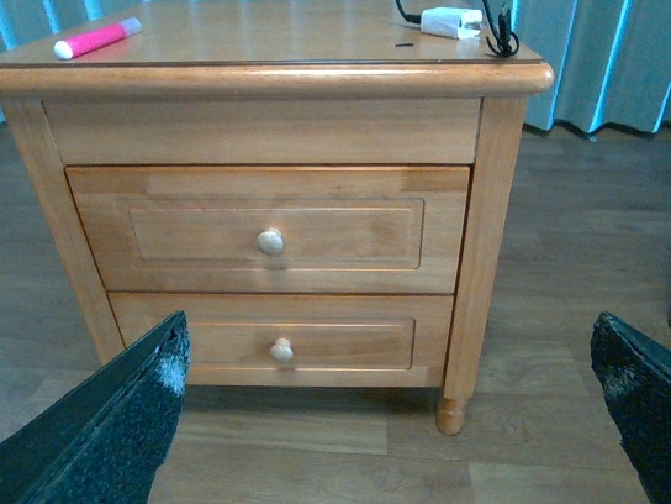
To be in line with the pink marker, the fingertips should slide 236 mm left.
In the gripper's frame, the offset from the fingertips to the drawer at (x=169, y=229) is 180 mm left, 188 mm down and 337 mm forward.
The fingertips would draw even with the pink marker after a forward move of 354 mm.
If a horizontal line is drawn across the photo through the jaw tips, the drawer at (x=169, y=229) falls above it.
